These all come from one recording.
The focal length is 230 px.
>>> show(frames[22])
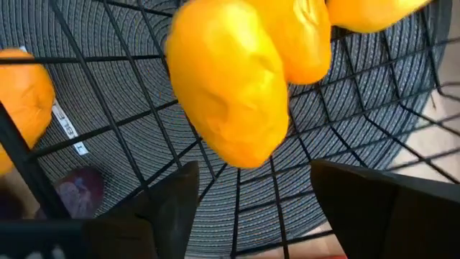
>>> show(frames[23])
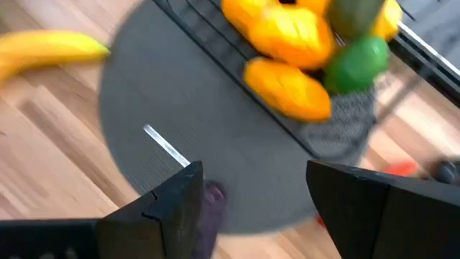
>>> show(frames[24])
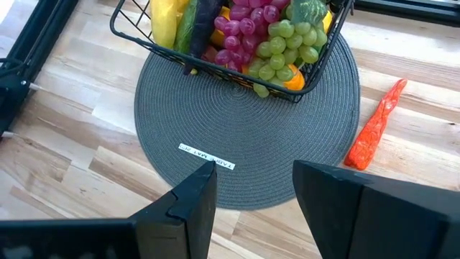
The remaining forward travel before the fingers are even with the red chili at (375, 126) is 19.9 centimeters.
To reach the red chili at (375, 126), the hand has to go right.
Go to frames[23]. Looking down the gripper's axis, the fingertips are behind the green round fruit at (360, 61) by 14.7 centimeters.
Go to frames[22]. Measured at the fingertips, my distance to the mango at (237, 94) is 3.6 centimeters.
